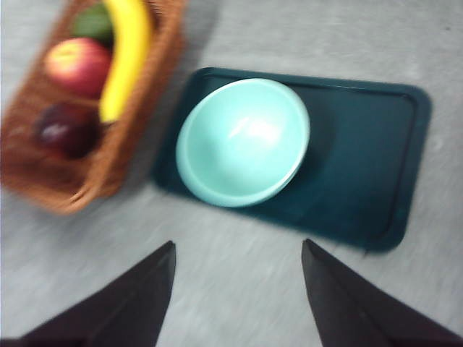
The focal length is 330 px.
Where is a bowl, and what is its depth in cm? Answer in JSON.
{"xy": [243, 140], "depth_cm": 35.1}
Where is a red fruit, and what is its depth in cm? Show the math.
Pixel: (78, 66)
Endpoints: (66, 90), (87, 37)
Span in pixels = √((87 - 66)² + (90 - 37)²) = 57 px
Physical span ≈ 7.0 cm
Depth = focal length × physical span / span in pixels = 330 × 7.0 / 57 = 40.5 cm
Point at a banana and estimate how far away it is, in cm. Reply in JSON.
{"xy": [124, 57], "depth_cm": 38.1}
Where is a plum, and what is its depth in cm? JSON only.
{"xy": [66, 130], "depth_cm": 37.4}
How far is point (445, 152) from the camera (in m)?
0.289
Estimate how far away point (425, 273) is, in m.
0.264
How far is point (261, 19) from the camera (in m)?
0.408
